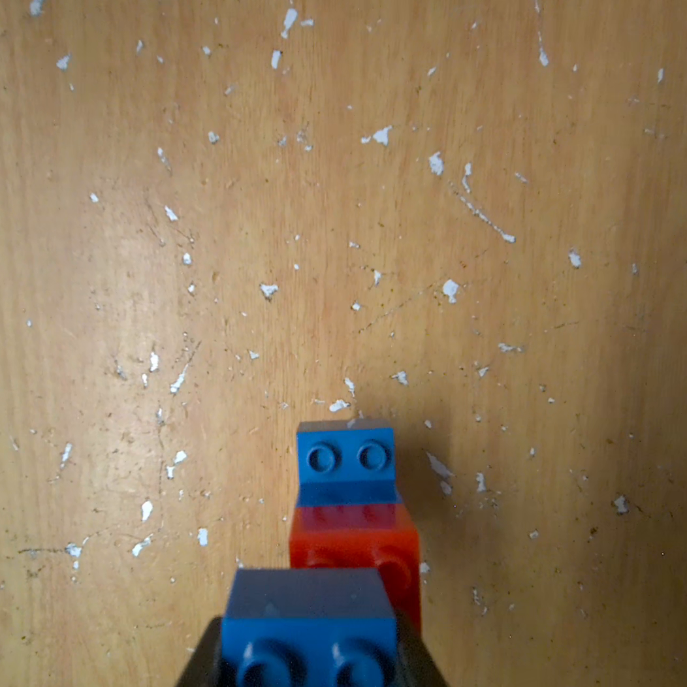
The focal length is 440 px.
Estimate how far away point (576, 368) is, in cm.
18.9
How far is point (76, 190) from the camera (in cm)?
19.5
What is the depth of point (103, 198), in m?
0.195
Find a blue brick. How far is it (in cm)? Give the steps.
Location: (309, 622)
Opposite edges: (232, 676), (393, 675)
Apparent span = √((393 − 232)² + (676 − 675)²) = 161 px
True span ≈ 2.7 cm
Distance from the camera = focal length × true span ÷ apparent span = 440 × 2.7 ÷ 161 = 7.4 cm
